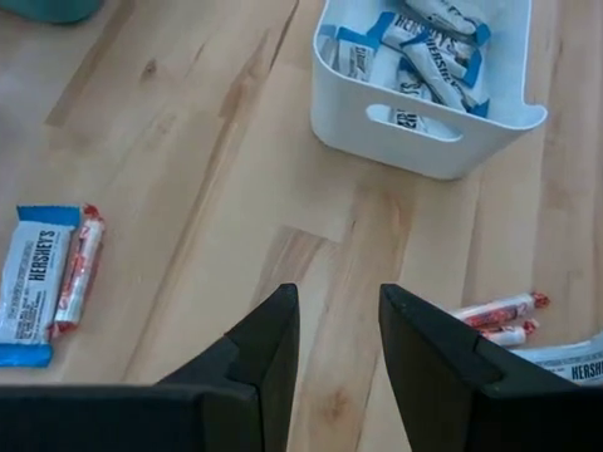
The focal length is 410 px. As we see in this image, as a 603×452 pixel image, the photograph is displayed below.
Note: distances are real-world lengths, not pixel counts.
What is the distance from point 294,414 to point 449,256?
0.468 feet

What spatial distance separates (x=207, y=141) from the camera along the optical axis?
0.936ft

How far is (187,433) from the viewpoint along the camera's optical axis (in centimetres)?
3.6

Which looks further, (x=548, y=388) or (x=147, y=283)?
(x=147, y=283)

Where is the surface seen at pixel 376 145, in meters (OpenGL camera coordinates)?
(0.050, 0.054, -0.272)

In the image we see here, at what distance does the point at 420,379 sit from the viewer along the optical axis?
7.8cm

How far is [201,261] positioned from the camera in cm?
25.6

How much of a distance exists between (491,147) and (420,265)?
0.282 feet

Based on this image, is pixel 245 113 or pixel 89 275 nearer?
pixel 89 275

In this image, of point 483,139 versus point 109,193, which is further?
point 109,193

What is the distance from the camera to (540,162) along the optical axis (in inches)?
12.17

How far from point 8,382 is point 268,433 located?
230 mm

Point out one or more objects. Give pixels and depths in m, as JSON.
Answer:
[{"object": "red stick", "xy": [81, 269], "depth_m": 0.236}, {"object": "blue packet", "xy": [30, 283], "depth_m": 0.231}]

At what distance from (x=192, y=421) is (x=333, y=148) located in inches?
10.66

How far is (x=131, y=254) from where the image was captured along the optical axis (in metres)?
0.253

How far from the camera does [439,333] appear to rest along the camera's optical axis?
75 millimetres

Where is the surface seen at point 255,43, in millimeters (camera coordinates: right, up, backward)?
(-36, 143, -319)

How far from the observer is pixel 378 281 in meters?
0.264
